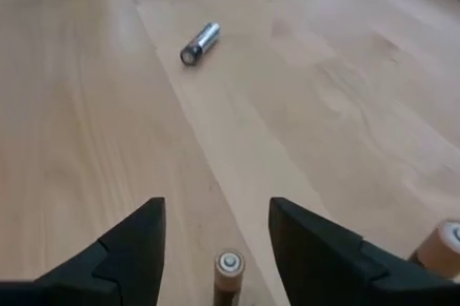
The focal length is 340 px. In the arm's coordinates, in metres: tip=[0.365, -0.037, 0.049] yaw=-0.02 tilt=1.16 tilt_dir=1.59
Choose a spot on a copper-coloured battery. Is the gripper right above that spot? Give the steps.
Copper-coloured battery: at (455, 244)
Going straight down, the gripper lands at: (223, 284)
Offset right in the image ≈ 0.071 m
Offset up in the image ≈ -0.010 m, ignoring height (the point only appears above the landing spot because of the viewpoint)
Image right, in the arm's axes = (cos(yaw), sin(yaw)) = (cos(-0.02), sin(-0.02)) = (1.000, -0.020)
Image up, in the arm's axes = (-sin(yaw), cos(yaw)) = (0.020, 1.000)
Move = offset right × image right + offset up × image up = 0.071 × (1.000, -0.020) + (-0.010) × (0.020, 1.000) = (0.071, -0.011) m
Goal = tip + move = (0.365, -0.037) + (0.071, -0.011) = (0.436, -0.048) m
Distance to move = √(0.071² + (-0.011)²) = 0.072 m
Lined up (within 0.02 m)? 0.072 ≥ 0.02, so no
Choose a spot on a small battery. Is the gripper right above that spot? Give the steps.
Small battery: at (193, 52)
Going straight down, the gripper lands at: (223, 284)
Offset right in the image ≈ -0.011 m
Offset up in the image ≈ 0.172 m
Image right, in the arm's axes = (cos(yaw), sin(yaw)) = (cos(-0.02), sin(-0.02)) = (1.000, -0.020)
Image up, in the arm's axes = (-sin(yaw), cos(yaw)) = (0.020, 1.000)
Move = offset right × image right + offset up × image up = -0.011 × (1.000, -0.020) + 0.172 × (0.020, 1.000) = (-0.008, 0.172) m
Goal = tip + move = (0.365, -0.037) + (-0.008, 0.172) = (0.357, 0.135) m
Distance to move = √((-0.008)² + 0.172²) = 0.172 m
Lined up (within 0.02 m)? 0.172 ≥ 0.02, so no
